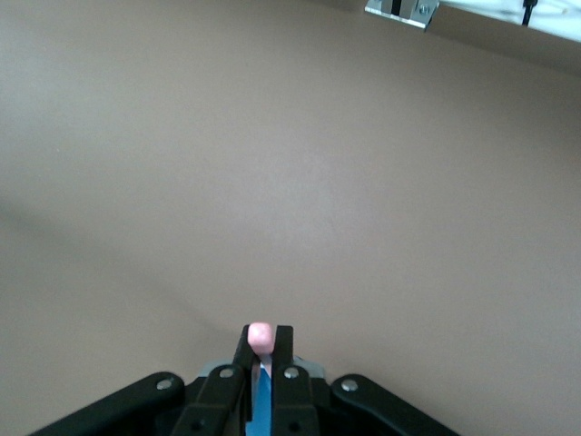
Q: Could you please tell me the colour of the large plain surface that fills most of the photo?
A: The large plain surface is a greyish beige.
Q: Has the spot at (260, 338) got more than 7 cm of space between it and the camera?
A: yes
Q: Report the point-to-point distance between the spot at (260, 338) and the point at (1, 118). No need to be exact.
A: approx 60 cm
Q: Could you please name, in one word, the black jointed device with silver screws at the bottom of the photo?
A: Gripper
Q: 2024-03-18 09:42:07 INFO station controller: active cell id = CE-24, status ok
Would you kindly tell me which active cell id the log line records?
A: CE-24
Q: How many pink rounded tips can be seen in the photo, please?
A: Just one.
